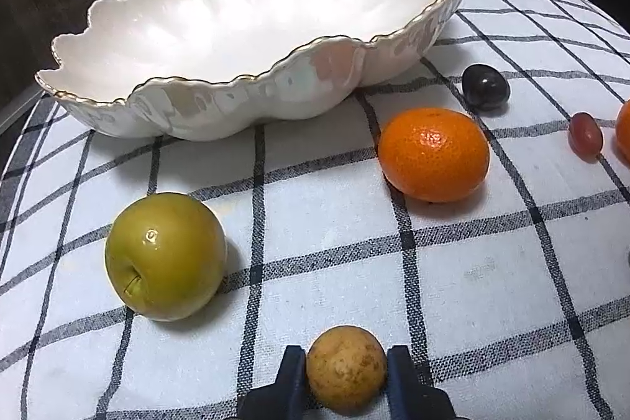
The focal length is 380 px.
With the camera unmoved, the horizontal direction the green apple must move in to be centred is right.
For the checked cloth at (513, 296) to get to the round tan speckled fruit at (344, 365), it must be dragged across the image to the left.
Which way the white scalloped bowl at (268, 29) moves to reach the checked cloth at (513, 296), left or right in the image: right.
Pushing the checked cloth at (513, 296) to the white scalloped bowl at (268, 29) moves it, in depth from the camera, farther
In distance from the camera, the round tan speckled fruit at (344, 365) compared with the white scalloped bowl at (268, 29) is closer.
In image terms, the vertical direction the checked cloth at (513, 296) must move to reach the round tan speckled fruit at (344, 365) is down.
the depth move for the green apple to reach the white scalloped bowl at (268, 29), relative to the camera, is farther
